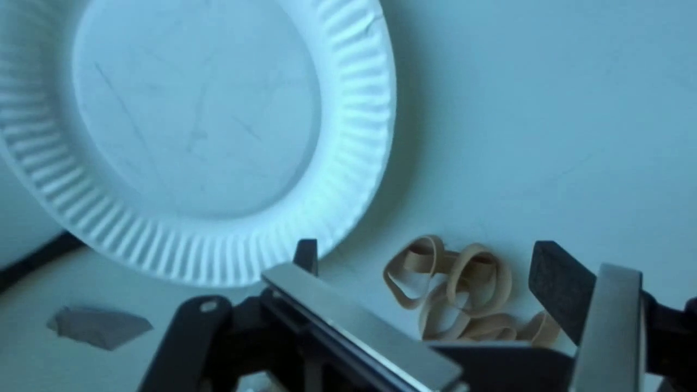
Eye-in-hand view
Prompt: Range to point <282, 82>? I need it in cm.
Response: 22.4 centimetres

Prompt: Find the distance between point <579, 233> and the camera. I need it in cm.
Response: 25.5 centimetres

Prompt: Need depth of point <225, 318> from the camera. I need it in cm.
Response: 9.9 centimetres

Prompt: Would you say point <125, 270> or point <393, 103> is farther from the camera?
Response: Point <125, 270>

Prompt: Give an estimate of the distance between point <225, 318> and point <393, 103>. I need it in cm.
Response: 15.8 centimetres

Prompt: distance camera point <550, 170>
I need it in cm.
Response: 24.0 centimetres

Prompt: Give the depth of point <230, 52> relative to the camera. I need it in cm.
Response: 21.9 centimetres

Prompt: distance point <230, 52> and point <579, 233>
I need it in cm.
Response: 23.8 centimetres

